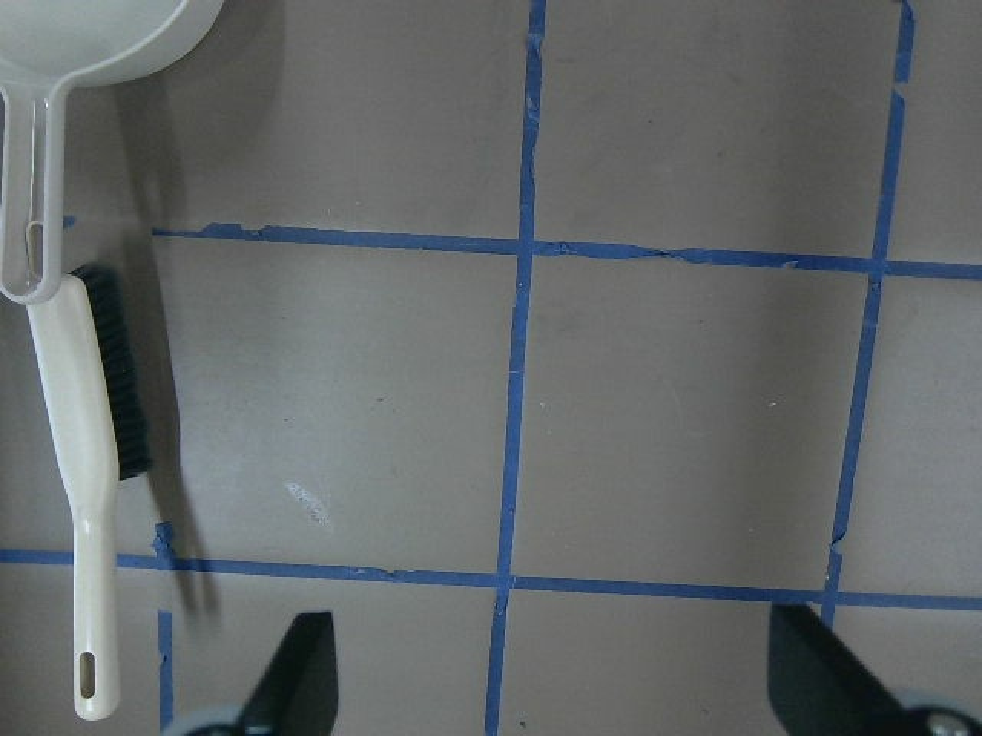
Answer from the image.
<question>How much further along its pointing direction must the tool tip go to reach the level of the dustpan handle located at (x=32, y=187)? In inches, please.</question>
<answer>10.1 inches.</answer>
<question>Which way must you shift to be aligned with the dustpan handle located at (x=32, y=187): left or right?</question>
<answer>Left.</answer>
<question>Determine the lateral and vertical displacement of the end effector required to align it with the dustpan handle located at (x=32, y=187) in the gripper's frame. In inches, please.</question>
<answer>10.7 inches to the left, 5.2 inches up.</answer>
